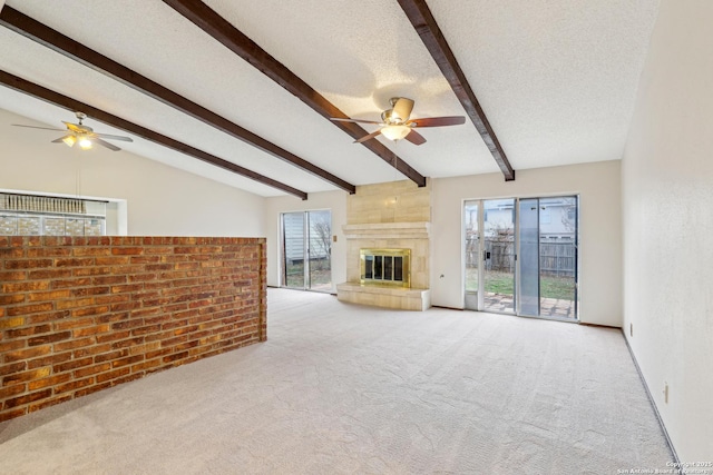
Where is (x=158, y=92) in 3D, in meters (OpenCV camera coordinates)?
(-2.29, -1.68, 3.72)

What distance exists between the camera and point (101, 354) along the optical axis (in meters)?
2.76

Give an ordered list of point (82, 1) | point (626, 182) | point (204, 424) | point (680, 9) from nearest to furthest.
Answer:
1. point (680, 9)
2. point (204, 424)
3. point (82, 1)
4. point (626, 182)

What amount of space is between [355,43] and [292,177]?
438cm

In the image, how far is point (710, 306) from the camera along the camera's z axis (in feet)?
4.47

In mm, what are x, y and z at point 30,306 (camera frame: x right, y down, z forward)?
(-2448, 519, 2406)

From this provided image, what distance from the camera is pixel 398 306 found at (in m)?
5.96

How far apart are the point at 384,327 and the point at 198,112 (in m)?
3.83

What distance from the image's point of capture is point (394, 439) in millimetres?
2057

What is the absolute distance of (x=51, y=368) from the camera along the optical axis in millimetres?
2498

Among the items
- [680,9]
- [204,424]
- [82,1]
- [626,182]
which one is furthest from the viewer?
[626,182]

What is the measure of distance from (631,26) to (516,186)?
10.4 ft

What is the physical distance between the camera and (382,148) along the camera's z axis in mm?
4781

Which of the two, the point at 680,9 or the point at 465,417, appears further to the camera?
the point at 465,417

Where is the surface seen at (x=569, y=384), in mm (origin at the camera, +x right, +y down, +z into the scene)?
(1886, 1300, 2832)

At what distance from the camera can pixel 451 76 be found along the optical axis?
9.22ft

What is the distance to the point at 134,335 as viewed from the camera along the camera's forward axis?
9.68 feet

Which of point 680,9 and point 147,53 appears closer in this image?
point 680,9

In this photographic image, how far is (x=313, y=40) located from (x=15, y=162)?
564cm

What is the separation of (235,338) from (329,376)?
1424 mm

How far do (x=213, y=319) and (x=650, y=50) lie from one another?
15.1 feet

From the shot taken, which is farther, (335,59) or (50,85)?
(50,85)

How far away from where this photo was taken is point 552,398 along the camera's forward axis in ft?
8.46
